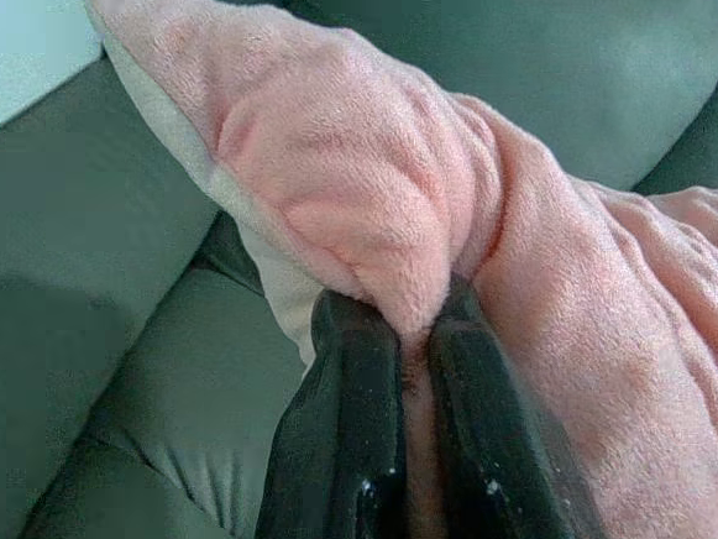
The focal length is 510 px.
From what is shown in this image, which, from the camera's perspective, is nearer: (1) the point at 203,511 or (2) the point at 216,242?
(1) the point at 203,511

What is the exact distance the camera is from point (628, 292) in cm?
9.7

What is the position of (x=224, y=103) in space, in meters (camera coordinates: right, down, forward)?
(-0.027, -0.034, 0.103)

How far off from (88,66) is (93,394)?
13.99 inches

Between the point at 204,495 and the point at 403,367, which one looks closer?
the point at 403,367

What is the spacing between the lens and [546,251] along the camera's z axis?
3.87 inches

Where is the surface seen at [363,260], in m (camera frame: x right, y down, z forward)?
(0.001, -0.002, 0.085)

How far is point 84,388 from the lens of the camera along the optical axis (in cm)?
41.2

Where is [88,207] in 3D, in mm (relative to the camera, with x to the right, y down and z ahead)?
(-227, -52, 425)

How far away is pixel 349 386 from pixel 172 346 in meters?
0.496

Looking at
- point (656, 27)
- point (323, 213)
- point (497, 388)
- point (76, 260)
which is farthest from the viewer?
point (656, 27)

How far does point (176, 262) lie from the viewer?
56.8cm

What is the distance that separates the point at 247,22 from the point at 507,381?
91 mm

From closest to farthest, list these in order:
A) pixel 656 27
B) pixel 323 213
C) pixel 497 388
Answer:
pixel 497 388 < pixel 323 213 < pixel 656 27

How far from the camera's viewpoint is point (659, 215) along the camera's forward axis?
0.148m

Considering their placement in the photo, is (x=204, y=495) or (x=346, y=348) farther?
(x=204, y=495)

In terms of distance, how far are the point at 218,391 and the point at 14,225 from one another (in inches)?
9.15

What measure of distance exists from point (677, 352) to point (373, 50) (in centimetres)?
9.0

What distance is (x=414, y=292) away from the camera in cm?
8.1

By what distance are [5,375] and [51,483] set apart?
107mm

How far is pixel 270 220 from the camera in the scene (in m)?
0.095

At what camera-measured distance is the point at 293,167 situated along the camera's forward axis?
3.65 inches

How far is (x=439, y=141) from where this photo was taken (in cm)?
10.0
